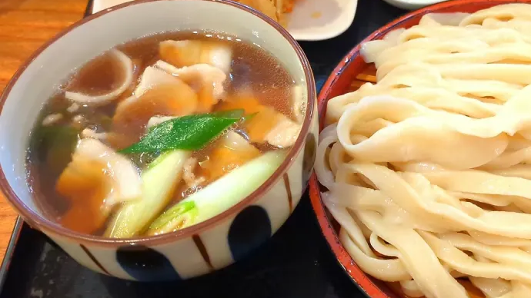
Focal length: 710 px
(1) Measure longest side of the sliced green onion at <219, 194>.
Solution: 6.5cm
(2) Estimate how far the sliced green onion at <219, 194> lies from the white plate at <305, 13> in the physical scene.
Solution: 19.0cm
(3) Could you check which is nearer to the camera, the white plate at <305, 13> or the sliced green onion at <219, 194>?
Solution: the sliced green onion
